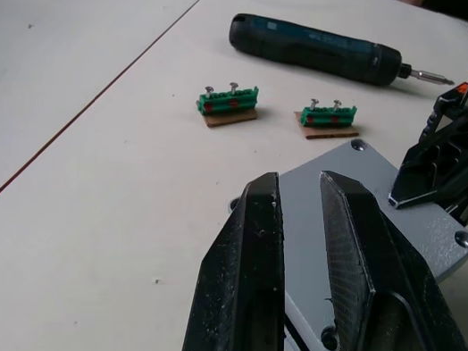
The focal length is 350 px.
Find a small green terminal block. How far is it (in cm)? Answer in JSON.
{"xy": [211, 103], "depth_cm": 26.0}
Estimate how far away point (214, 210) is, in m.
0.213
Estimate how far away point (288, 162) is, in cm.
25.6
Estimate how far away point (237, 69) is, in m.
0.325
